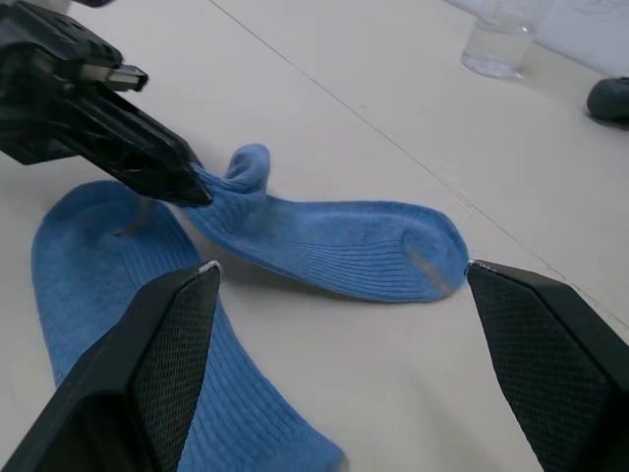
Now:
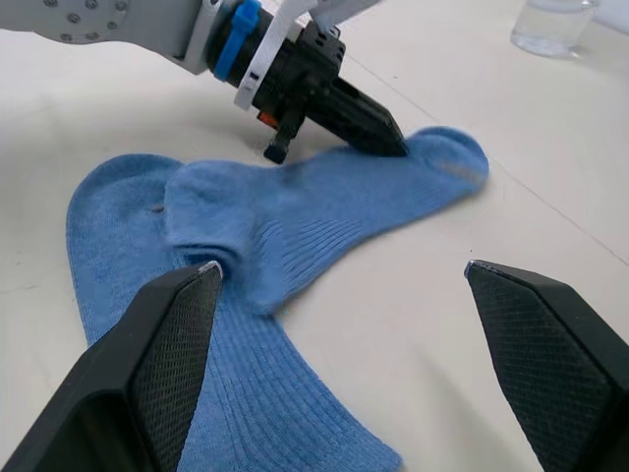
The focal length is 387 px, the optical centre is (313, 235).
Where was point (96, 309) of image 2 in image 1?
[61, 330]
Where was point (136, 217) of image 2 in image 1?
[99, 242]
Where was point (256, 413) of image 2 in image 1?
[211, 419]
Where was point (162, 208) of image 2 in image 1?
[124, 232]
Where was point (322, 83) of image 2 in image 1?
moved
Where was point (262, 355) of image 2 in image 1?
[218, 366]
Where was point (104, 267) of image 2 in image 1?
[68, 291]
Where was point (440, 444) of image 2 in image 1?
[383, 439]
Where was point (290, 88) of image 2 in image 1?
moved
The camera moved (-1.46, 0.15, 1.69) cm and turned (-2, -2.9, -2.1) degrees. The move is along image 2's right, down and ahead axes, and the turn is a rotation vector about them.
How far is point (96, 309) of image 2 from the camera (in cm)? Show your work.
Same point in image 1: (61, 330)
Lens distortion: small
With the camera's turn undone = (61, 330) rotated by (2, 2.9, 2.1) degrees = (87, 305)
Parallax in x = 87 - 96 = -9 px, too small to triangulate
Depth ≈ 16.9 cm
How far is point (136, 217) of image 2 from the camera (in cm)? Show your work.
Same point in image 1: (99, 242)
Lens distortion: small
With the camera's turn undone = (99, 242) rotated by (2, 2.9, 2.1) degrees = (124, 221)
Parallax in x = 124 - 136 = -12 px
Pixels from centre = 124 - 313 = -189 px
Depth = (focal length * move right - pixels from centre * move ahead) / parallax = (387 * (-1.46) - (-189) * 1.69) / (-12) = (-565.02 - (-319.41)) / (-12) = -245.61 / (-12) = 20.5 cm
